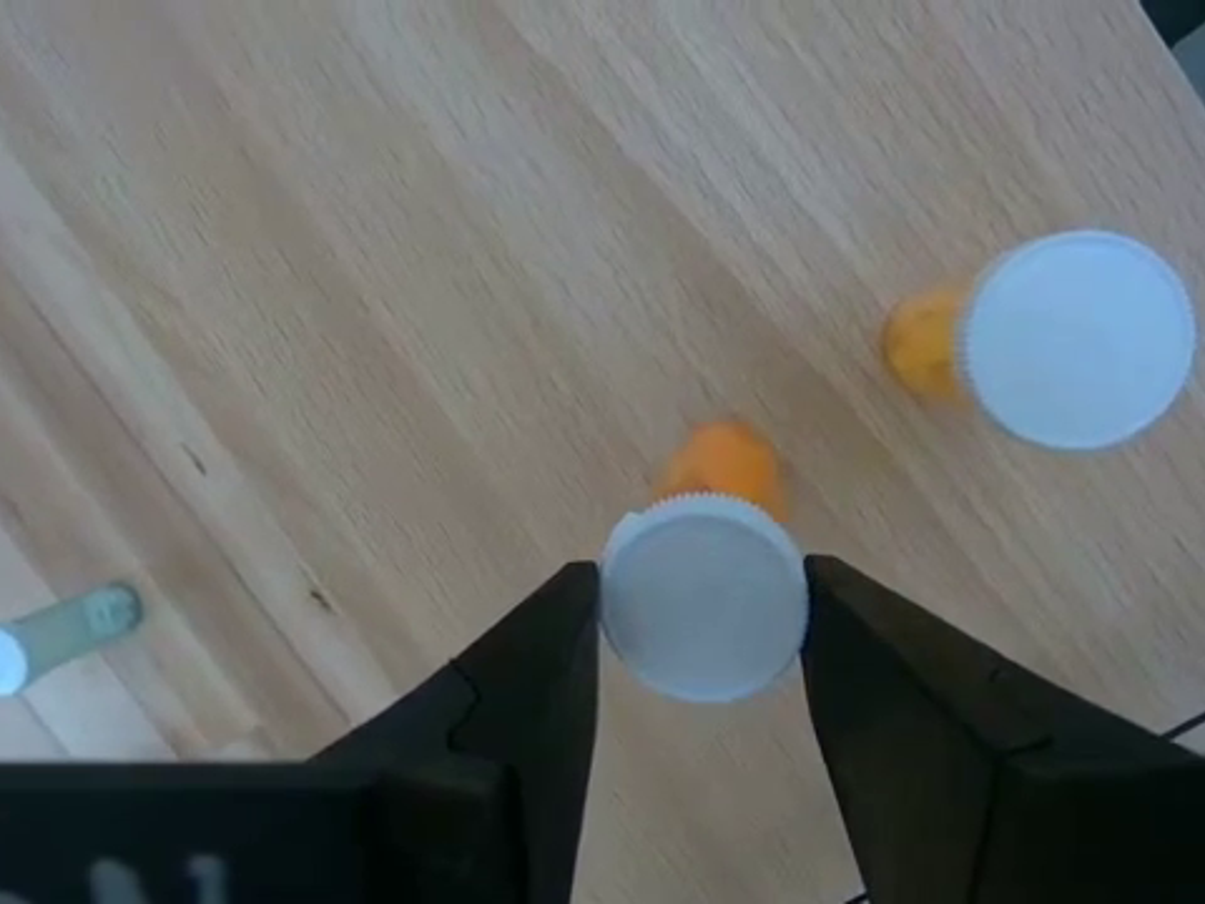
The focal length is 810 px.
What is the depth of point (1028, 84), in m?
0.145
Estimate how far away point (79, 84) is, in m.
0.166
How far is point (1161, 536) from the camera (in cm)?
15.3
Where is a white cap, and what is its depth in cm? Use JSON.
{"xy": [704, 581], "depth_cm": 9.9}
